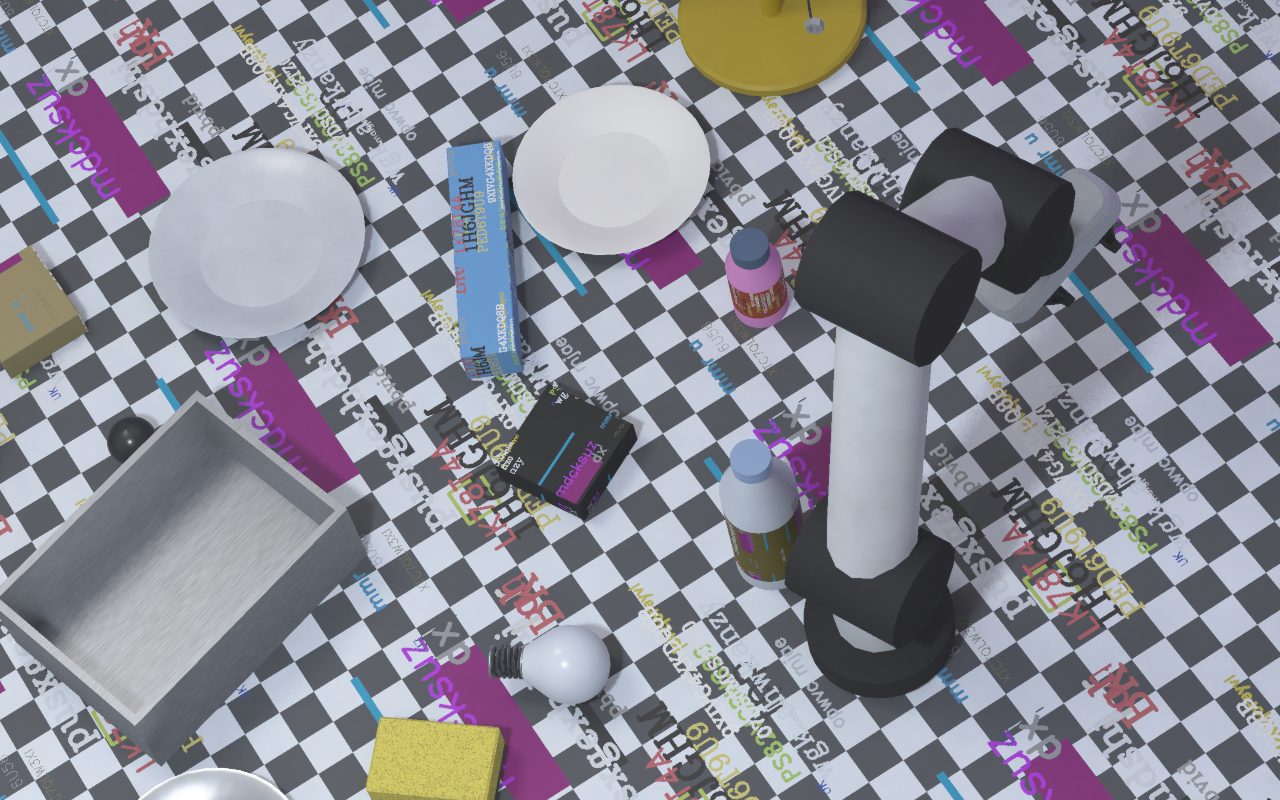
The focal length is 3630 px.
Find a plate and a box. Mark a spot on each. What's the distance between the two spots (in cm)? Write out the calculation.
Plate: at (611, 169), depth ≈ 293.7 cm
Box: at (484, 260), depth ≈ 287.4 cm
Difference in the image plane ≈ 12.6 cm
Depth difference = 293.7 - 287.4 = 6.3 cm
Distance = √(difference in the image plane² + depth difference²) = √(12.6² + 6.3²) = 14.1 cm
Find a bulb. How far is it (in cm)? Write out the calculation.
Pixel: (556, 663)
Edges: (488, 664), (609, 664)
Span in the image = 609 - 488 = 121 px
Physical span ≈ 9.2 cm
Depth = focal length × physical span / span in the image = 3630 × 9.2 / 121 = 276.0 cm
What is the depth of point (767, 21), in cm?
297.4
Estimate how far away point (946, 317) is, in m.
2.357
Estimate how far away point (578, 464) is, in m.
2.787
